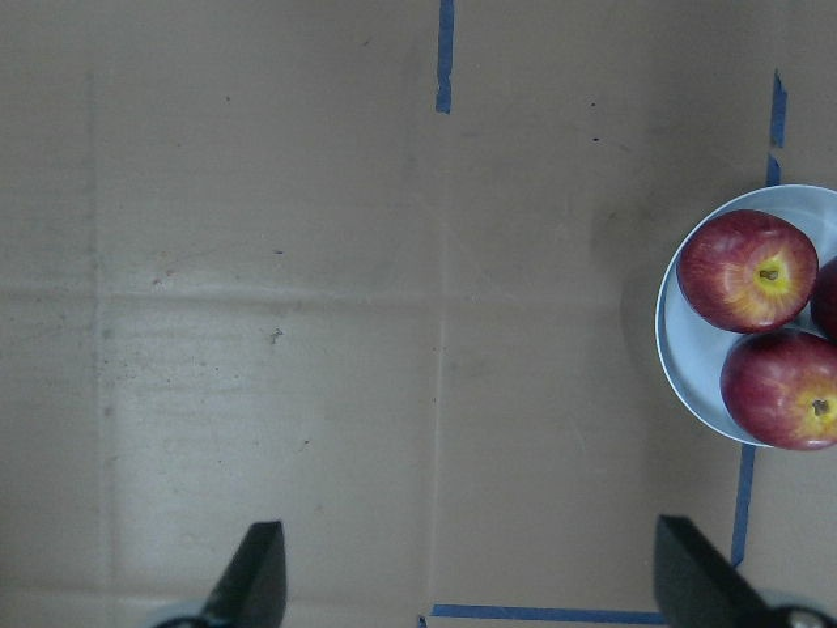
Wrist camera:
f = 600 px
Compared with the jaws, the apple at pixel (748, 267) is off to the right.
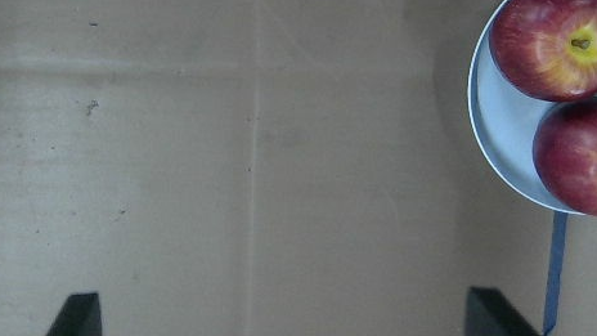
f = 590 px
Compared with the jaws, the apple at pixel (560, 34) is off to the right.
